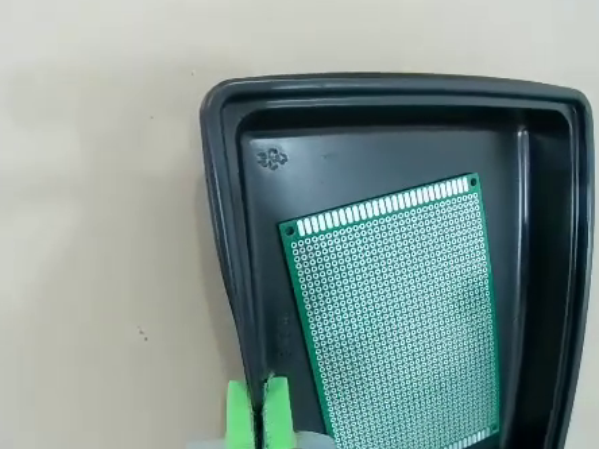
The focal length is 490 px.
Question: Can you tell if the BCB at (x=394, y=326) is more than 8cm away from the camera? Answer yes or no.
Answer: Yes

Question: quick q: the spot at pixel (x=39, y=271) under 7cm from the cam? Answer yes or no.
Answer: No

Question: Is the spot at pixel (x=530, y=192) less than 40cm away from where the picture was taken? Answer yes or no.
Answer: Yes

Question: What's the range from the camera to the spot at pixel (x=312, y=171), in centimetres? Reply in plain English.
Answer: That's 15cm.

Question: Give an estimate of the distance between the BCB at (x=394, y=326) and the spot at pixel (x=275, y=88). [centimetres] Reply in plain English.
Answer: I'd say 9cm.

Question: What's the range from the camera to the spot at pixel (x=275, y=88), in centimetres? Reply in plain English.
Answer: About 12cm from the camera.

